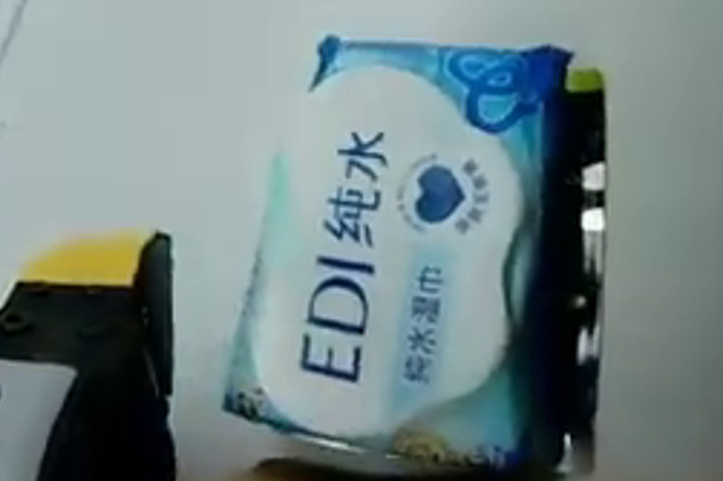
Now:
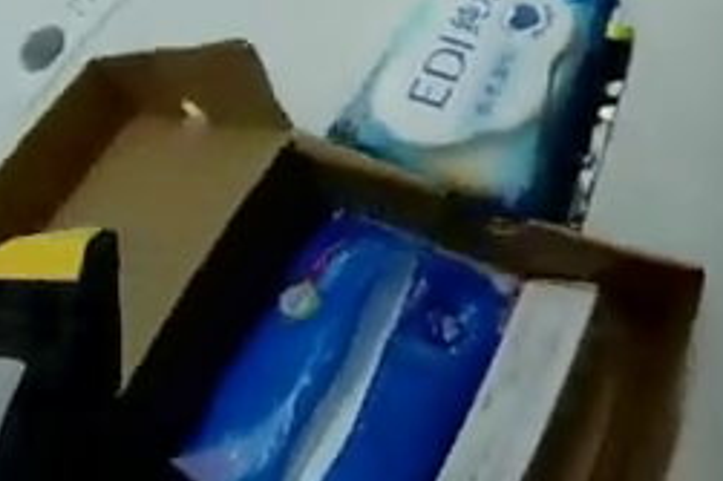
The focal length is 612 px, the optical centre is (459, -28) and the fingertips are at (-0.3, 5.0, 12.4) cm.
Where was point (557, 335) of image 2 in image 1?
out of view
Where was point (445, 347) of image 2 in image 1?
out of view
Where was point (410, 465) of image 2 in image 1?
out of view
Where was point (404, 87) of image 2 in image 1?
[294, 349]
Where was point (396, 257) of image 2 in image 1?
out of view
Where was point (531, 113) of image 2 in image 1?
[492, 357]
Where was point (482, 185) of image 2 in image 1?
[451, 449]
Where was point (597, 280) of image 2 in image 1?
out of view
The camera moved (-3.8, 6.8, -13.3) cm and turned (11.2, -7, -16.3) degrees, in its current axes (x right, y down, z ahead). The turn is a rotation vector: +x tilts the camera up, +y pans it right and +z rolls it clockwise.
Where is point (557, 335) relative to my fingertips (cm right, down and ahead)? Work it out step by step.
Match in image 1: out of view, so can't triangulate
Depth by eye ≈ 17.8 cm
Right of the camera ≈ 3.3 cm
Down from the camera ≈ 12.2 cm
Offset = (right, down, depth) − fingertips = (3.3, 12.2, 17.8) − (-0.3, 5.0, 12.4) = (3.6, 7.2, 5.4) cm
Is that point where the fingertips would close? no
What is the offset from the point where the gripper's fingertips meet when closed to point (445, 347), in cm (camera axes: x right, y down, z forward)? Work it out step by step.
Match in image 1: out of view, so can't triangulate
Depth by eye ≈ 18.1 cm
Right of the camera ≈ -0.5 cm
Down from the camera ≈ 12.8 cm
Offset = (right, down, depth) − fingertips = (-0.5, 12.8, 18.1) − (-0.3, 5.0, 12.4) = (-0.2, 7.8, 5.7) cm
Is that point where the fingertips would close? no
